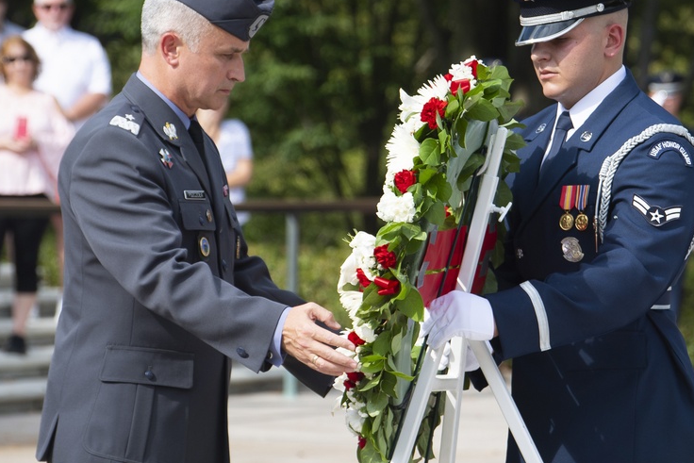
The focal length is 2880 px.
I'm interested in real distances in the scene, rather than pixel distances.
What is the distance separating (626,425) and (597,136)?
73cm

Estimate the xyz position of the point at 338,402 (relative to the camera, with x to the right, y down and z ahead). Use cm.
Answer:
(-2, 40, 675)

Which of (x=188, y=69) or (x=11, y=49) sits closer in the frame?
(x=188, y=69)

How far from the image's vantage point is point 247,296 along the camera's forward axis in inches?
264

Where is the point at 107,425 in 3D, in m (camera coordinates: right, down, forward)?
(-0.55, 0.45, 6.62)

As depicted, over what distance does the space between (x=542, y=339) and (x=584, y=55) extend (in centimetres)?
88

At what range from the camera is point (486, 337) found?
6512mm

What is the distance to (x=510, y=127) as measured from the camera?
702 cm

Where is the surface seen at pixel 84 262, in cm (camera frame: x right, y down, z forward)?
(-62, 7, 682)

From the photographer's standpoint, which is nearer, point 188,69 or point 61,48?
point 188,69

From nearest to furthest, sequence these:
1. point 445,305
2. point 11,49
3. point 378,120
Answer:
1. point 445,305
2. point 11,49
3. point 378,120

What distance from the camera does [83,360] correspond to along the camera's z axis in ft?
22.1

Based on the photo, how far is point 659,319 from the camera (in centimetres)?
719

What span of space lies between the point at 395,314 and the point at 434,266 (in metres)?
0.33

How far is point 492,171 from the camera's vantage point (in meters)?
6.59

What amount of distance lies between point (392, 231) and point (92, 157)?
36.5 inches

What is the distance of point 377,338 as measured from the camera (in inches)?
247

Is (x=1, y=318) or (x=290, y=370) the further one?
(x=1, y=318)

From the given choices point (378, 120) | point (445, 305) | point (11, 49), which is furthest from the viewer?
point (378, 120)

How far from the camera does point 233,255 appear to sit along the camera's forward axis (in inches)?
294

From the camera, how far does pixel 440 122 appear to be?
641 centimetres

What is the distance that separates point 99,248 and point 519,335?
0.98m

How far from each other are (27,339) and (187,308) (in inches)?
548
